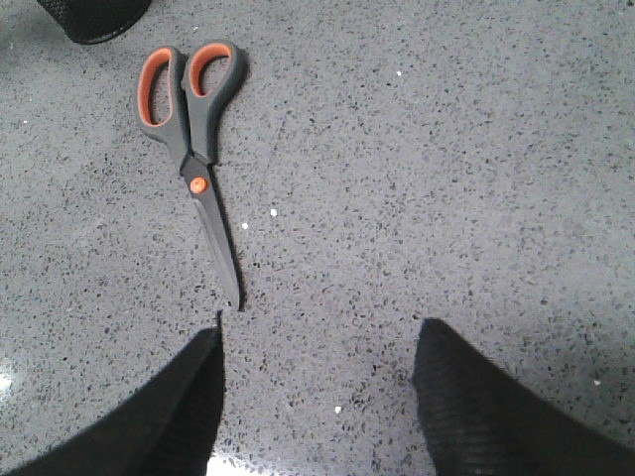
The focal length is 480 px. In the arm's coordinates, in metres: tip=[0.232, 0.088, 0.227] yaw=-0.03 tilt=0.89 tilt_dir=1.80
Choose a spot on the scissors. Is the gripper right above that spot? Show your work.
Scissors: at (189, 129)
Going straight down, the gripper lands at: (403, 415)
Error right in the image ≈ -0.115 m
Error up in the image ≈ 0.176 m
Image right, in the arm's axes = (cos(yaw), sin(yaw)) = (cos(-0.03), sin(-0.03)) = (1.000, -0.030)
Image up, in the arm's axes = (-sin(yaw), cos(yaw)) = (0.030, 1.000)
Move = error right * image right + error up * image up = -0.115 * (1.000, -0.030) + 0.176 * (0.030, 1.000) = (-0.110, 0.179) m
Target = tip + move = (0.232, 0.088) + (-0.110, 0.179) = (0.122, 0.267) m
Distance to move = sqrt((-0.110)^2 + 0.179^2) = 0.210 m
Lined up (within 0.02 m)? 0.210 >= 0.02, so no
